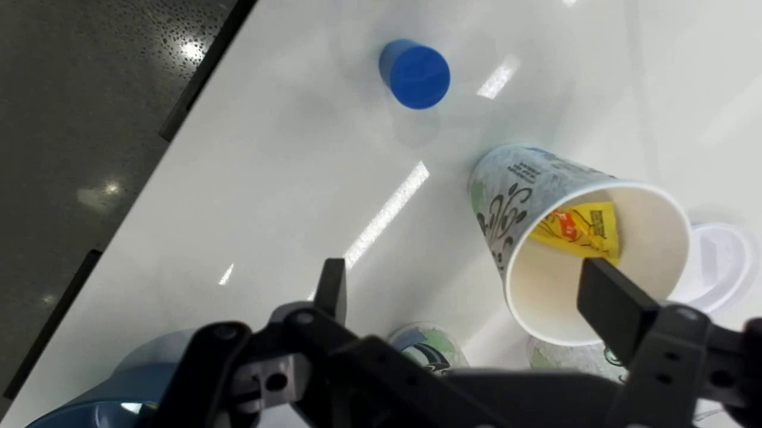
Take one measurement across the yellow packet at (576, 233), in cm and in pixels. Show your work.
Actual size ≈ 3.2 cm
Edge pixels: (572, 254), (583, 203)
Apparent size = √((583 − 572)² + (254 − 203)²) = 52 px
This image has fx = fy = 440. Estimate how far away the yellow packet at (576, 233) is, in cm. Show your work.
Distance = focal length × actual size ÷ apparent size = 440 × 3.2 ÷ 52 = 27.1 cm
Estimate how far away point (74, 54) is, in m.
0.999
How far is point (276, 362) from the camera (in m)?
0.111
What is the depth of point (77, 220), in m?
1.172
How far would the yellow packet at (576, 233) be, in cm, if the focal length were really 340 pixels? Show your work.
Distance = focal length × actual size ÷ apparent size = 340 × 3.2 ÷ 52 = 20.9 cm
